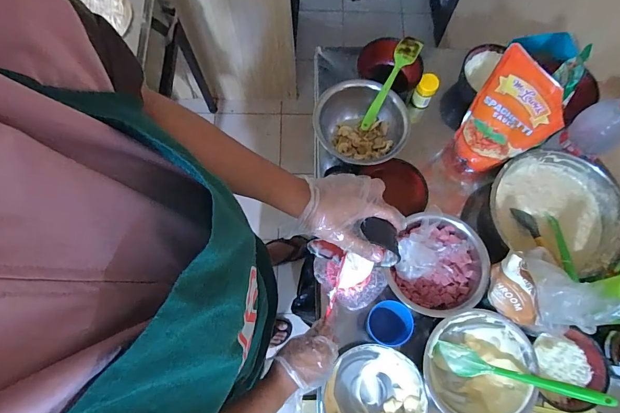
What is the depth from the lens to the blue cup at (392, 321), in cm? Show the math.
Edges: (365, 324), (414, 324)
Real size across the view ≈ 9.0 cm
Size in pixels = 414 - 365 = 49 px
Focal length ≈ 350 px
Distance = focal length × real size / size in pixels = 350 × 9.0 / 49 = 64.3 cm
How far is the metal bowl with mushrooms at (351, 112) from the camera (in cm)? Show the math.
Edges: (312, 122), (409, 122)
Real size across the view ≈ 20.5 cm
Size in pixels = 409 - 312 = 97 px
Distance = focal length × real size / size in pixels = 350 × 20.5 / 97 = 74.0 cm
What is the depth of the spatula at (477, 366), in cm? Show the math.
Edges: (435, 346), (616, 406)
Real size across the view ≈ 32.9 cm
Size in pixels = √((616 - 435)² + (406 - 346)²) = 191 px
Distance = focal length × real size / size in pixels = 350 × 32.9 / 191 = 60.3 cm
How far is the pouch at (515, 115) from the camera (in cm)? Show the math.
Edges: (459, 160), (547, 73)
Real size across the view ≈ 23.7 cm
Size in pixels = √((547 - 459)² + (160 - 73)²) = 124 px
Distance = focal length × real size / size in pixels = 350 × 23.7 / 124 = 66.9 cm
